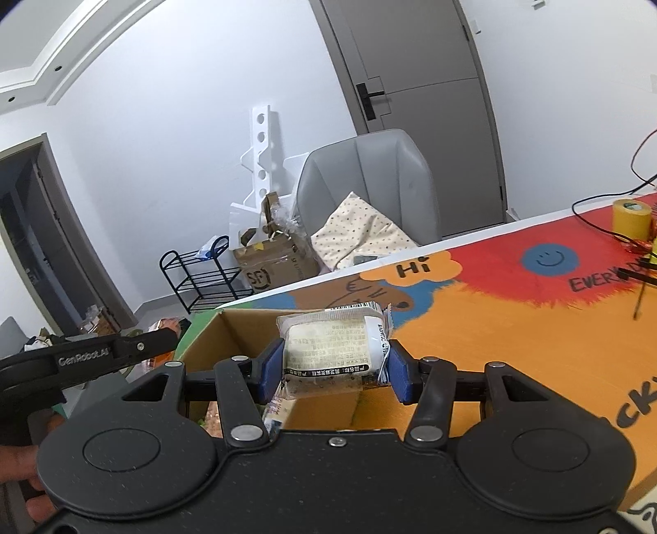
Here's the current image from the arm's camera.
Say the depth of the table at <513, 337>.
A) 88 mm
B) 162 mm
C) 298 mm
C

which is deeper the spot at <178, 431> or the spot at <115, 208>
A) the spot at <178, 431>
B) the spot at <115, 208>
B

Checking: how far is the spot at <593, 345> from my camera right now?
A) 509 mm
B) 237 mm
B

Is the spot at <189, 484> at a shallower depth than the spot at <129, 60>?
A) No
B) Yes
B

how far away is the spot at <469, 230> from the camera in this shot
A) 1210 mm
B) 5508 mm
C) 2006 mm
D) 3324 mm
C

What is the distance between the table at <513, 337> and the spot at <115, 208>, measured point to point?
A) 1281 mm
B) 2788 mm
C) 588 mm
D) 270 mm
B

